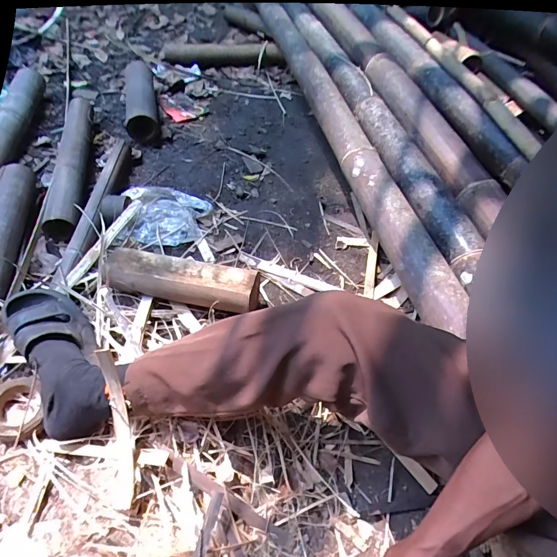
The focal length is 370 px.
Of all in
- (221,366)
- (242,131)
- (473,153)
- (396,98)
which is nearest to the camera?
(221,366)

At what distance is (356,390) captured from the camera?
427 mm

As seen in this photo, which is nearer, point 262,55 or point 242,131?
point 242,131

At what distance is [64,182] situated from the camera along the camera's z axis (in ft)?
2.696

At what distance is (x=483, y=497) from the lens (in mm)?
350

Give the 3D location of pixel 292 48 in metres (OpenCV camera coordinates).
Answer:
(0.047, -0.755, 1.200)

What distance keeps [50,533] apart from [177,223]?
58.6cm

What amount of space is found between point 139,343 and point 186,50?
3.740 ft

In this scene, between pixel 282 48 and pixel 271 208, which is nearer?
pixel 271 208

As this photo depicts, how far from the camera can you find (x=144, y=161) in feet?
3.252

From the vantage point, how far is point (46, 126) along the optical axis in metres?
1.042

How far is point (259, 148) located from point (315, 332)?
0.776 metres

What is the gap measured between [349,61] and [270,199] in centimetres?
52.1

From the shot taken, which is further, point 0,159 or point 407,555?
point 0,159

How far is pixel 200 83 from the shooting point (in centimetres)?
124.3

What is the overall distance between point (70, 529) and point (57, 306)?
33.2 centimetres

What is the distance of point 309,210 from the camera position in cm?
91.3

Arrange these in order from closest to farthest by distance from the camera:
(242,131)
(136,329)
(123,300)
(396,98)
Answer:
(136,329) < (123,300) < (396,98) < (242,131)

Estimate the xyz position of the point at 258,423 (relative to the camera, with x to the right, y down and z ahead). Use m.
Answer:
(-0.031, 0.230, 0.580)

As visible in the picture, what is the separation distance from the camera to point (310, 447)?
1.911 ft

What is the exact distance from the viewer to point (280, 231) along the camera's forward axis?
862 millimetres

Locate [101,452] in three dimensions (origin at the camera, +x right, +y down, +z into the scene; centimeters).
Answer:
(-25.9, 25.4, 53.4)

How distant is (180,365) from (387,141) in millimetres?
721
